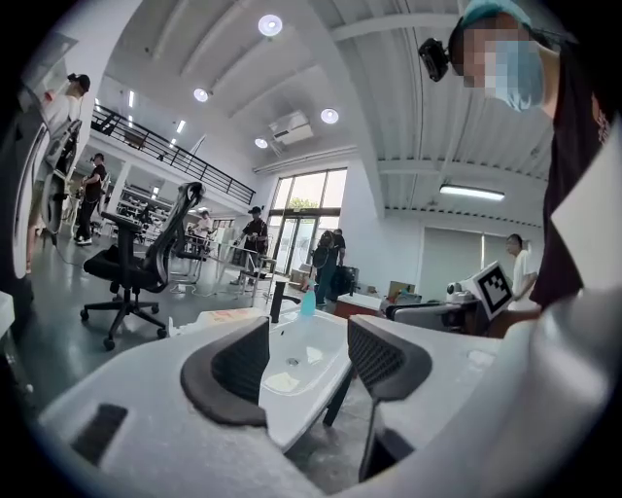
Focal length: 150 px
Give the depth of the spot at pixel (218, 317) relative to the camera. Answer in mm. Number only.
356

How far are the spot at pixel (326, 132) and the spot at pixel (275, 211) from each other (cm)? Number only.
385.4

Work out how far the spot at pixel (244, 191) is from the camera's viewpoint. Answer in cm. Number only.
651.4

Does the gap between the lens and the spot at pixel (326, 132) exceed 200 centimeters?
yes

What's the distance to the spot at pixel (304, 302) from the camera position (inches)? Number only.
31.2

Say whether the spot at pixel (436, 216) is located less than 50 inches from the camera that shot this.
no

